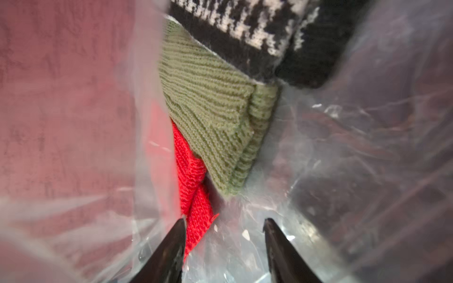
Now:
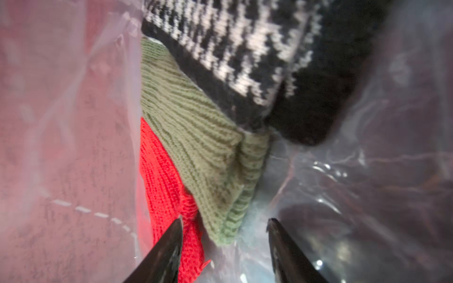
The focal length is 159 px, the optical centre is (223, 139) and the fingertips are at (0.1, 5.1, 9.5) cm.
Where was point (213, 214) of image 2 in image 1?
[224, 166]
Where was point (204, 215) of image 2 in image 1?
[213, 171]
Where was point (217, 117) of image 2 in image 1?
[230, 77]
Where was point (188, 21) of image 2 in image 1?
out of view
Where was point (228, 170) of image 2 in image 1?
[240, 120]
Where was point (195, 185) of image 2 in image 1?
[204, 145]
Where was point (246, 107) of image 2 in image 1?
[260, 58]
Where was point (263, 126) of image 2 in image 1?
[274, 76]
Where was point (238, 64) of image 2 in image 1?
[255, 21]
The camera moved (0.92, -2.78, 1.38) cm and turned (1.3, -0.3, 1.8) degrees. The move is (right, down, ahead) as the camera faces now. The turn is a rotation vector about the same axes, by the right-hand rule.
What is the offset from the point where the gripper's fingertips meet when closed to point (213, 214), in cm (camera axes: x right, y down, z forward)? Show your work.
In image 1: (224, 166)
Lens distortion: small
Corrected for the turn = (224, 166) rotated by (-1.3, 0.3, -1.8) degrees = (226, 170)
Disparity in y = 170 − 214 = -44 px
Pixels from centre = 170 − 139 = 31 px
Depth = (focal length × move down − pixels from centre × move ahead) ÷ disparity = (159 × (-2.78) − 31 × 1.38) ÷ (-44) = (-442.02 − 42.78) ÷ (-44) = -484.8 ÷ (-44) = 11.0 cm
Right of the camera ≈ -0.7 cm
Down from the camera ≈ 4.9 cm
From the fingertips = (right, down, depth) − fingertips = (-0.7, 4.9, 11.0) − (0.1, 5.1, 9.5) = (-0.8, -0.2, 1.5) cm
Between the fingers? maybe
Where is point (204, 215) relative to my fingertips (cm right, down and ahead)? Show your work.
In image 1: (213, 171)
Lens distortion: small
Corrected for the turn = (213, 171) rotated by (-1.3, 0.3, -1.8) degrees = (215, 175)
Disparity in y = 175 − 215 = -40 px
Pixels from centre = 175 − 139 = 36 px
Depth = (focal length × move down − pixels from centre × move ahead) ÷ disparity = (159 × (-2.78) − 36 × 1.38) ÷ (-40) = (-442.02 − 49.68) ÷ (-40) = -491.7 ÷ (-40) = 12.3 cm
Right of the camera ≈ -1.5 cm
Down from the camera ≈ 5.5 cm
From the fingertips = (right, down, depth) − fingertips = (-1.5, 5.5, 12.3) − (0.1, 5.1, 9.5) = (-1.6, 0.4, 2.8) cm
Between the fingers? no
